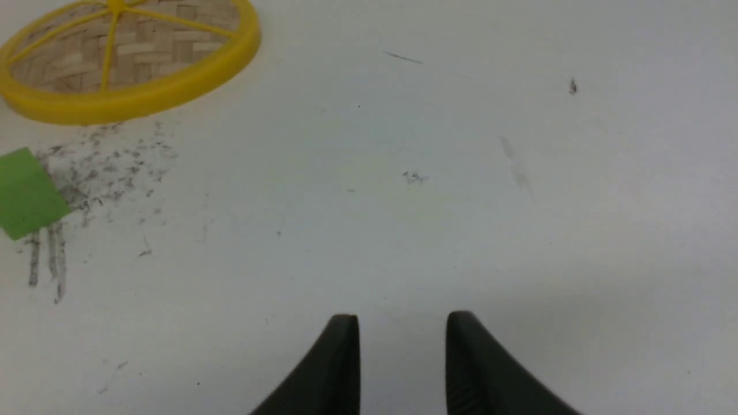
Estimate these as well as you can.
Q: Estimate the distance between the camera and pixel (271, 37). Measure in cm.
A: 46.6 cm
Q: Estimate how far from the lens pixel (225, 310) is. Measure in cm.
A: 26.0 cm
Q: From where this photo was taken, how far away is pixel (349, 220), in cm?
A: 29.9 cm
Q: From where this photo was taken, how far away is pixel (634, 310), in cm?
A: 24.5 cm
